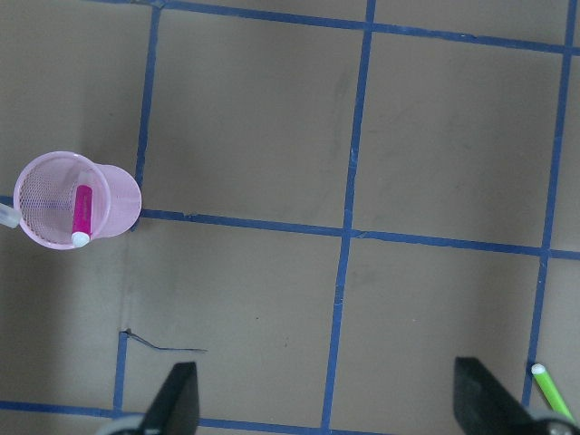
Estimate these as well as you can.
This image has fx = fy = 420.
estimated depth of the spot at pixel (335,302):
49.5 centimetres
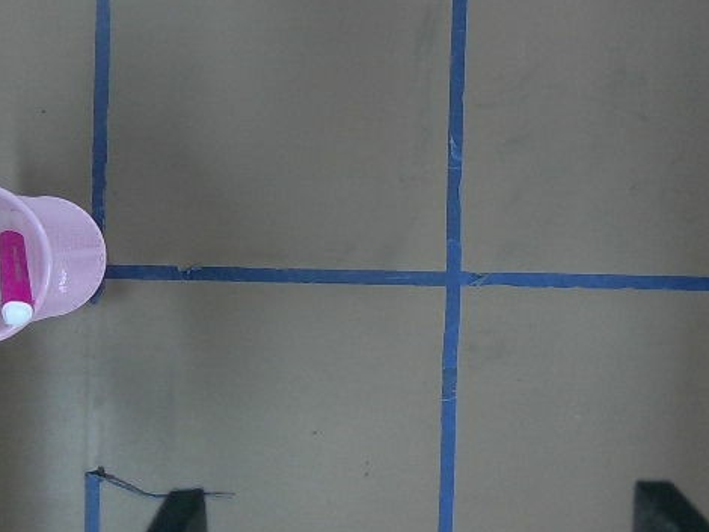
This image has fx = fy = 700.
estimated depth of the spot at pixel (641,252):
48.6 centimetres
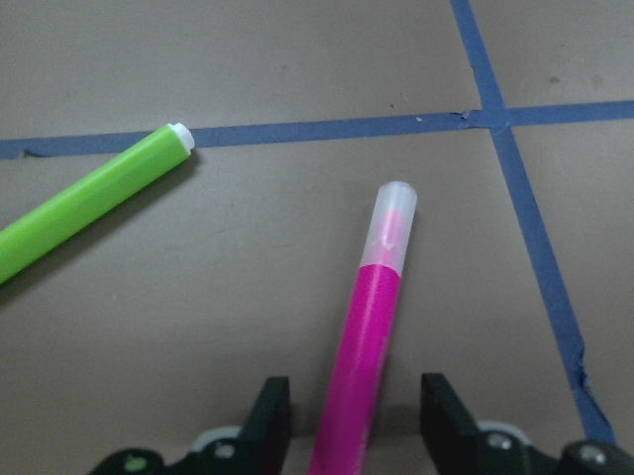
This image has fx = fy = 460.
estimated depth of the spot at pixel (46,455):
14.6 centimetres
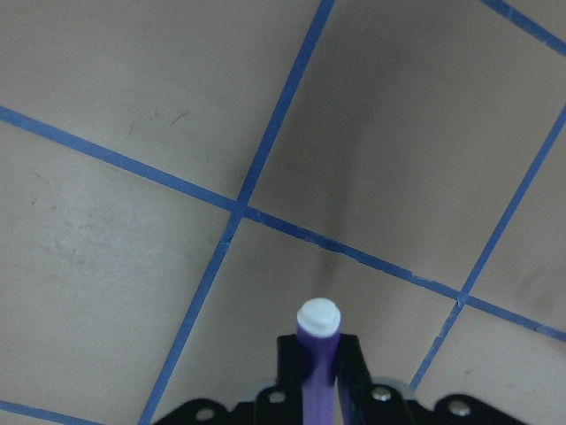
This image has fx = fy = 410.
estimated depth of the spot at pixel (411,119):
34.9 centimetres
